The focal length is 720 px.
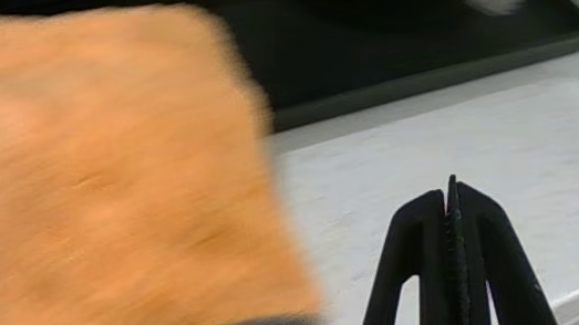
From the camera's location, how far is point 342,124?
1.078 feet

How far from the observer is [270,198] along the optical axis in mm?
281

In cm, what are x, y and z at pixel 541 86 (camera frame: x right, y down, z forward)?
(13.1, -4.0, 36.3)

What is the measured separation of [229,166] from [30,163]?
0.222 feet

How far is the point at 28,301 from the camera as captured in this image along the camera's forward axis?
23.6 cm

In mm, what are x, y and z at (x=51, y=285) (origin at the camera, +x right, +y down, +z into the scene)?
(-78, 41, 241)

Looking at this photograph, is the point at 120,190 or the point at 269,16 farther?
the point at 269,16

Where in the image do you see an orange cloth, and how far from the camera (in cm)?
[104, 180], 25.9 cm

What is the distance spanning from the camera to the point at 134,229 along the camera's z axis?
0.257 m

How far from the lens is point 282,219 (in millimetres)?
278

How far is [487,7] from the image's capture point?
388 millimetres

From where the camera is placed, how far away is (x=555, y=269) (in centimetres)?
28.8

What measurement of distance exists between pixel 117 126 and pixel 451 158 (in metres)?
0.145

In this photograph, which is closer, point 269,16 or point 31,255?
point 31,255

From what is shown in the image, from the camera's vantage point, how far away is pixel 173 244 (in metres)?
0.257

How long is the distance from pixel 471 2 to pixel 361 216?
161 mm

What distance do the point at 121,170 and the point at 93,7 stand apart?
4.53 inches
